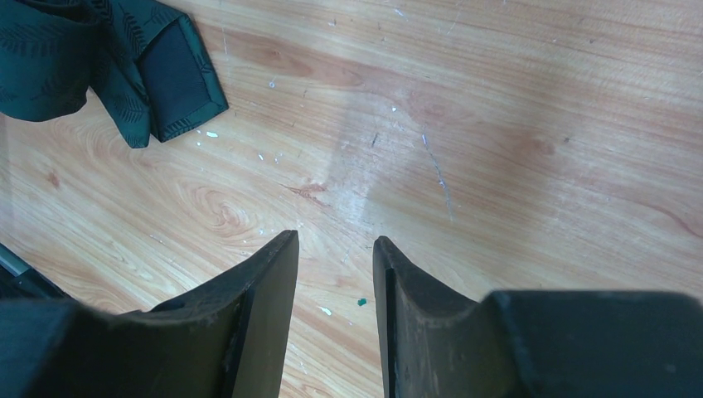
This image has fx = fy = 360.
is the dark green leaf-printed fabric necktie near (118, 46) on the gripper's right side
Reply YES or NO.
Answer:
NO
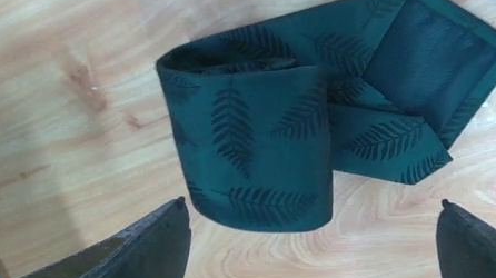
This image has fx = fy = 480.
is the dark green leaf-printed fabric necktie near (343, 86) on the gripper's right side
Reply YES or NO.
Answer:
YES
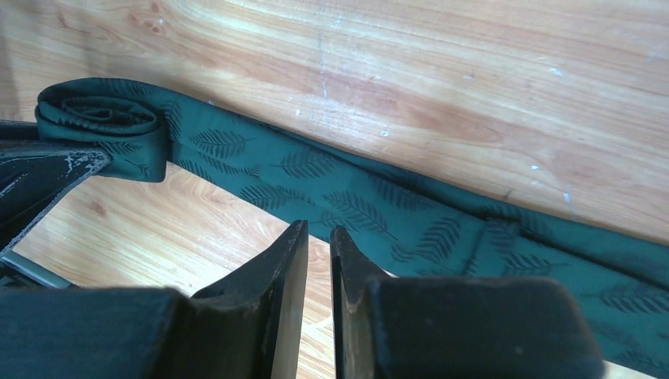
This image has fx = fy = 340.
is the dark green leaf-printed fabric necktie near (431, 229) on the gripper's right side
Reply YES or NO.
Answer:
YES
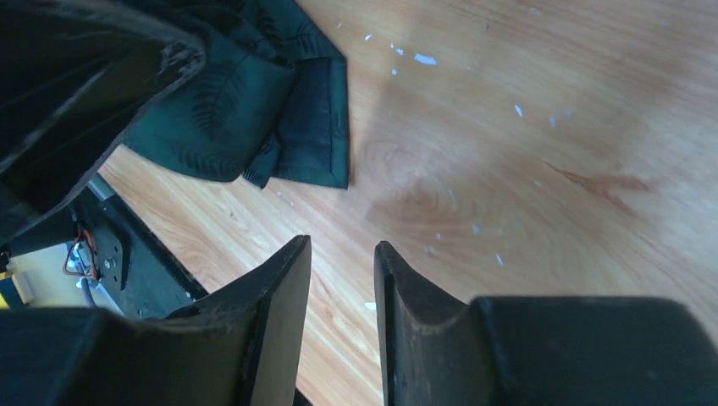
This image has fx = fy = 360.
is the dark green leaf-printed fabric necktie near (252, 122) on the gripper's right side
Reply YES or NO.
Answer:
NO
